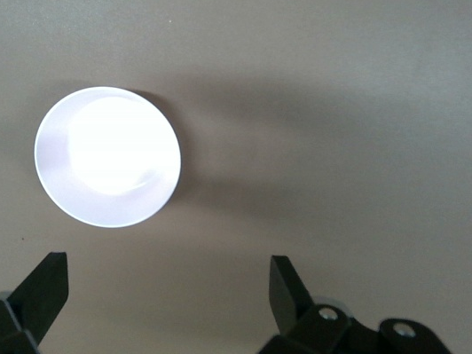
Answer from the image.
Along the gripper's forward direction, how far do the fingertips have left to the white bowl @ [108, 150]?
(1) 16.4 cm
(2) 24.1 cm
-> 1
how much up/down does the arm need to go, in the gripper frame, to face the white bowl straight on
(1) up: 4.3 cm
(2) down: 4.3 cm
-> 1
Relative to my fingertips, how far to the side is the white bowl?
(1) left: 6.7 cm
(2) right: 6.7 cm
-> 1
